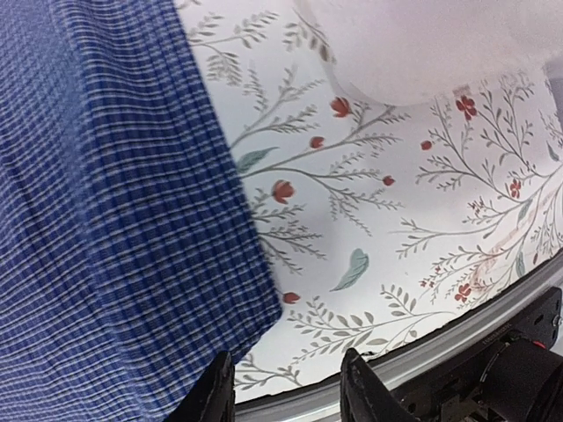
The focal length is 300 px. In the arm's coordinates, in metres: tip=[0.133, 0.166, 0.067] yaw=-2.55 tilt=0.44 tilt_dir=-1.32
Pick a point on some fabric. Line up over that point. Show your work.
Fabric: pixel (135, 276)
Spot straight below the gripper: (268, 306)
Error right in the picture ≈ -0.063 m
Error up in the picture ≈ 0.023 m
Picture right, in the arm's axes = (cos(yaw), sin(yaw)) = (cos(-2.55), sin(-2.55)) = (-0.830, -0.558)
Picture up, in the arm's axes = (-sin(yaw), cos(yaw)) = (0.558, -0.830)
Move = error right * picture right + error up * picture up = -0.063 * (-0.830, -0.558) + 0.023 * (0.558, -0.830) = (0.065, 0.016) m
Target = tip + move = (0.133, 0.166) + (0.065, 0.016) = (0.198, 0.182) m
Length of the move = sqrt(0.065^2 + 0.016^2) = 0.067 m
Lined up already (within 0.02 m)? 0.067 >= 0.02, so no
